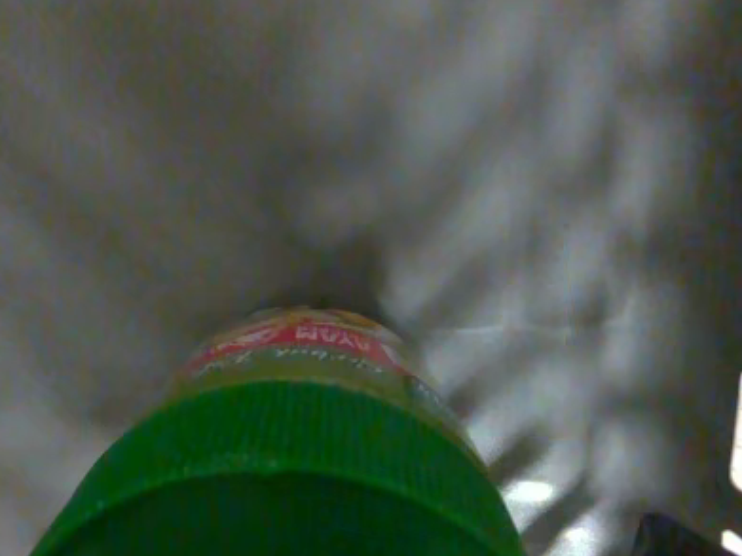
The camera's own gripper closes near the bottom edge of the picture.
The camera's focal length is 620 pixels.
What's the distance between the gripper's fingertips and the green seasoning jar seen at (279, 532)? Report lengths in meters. roughly 0.030m
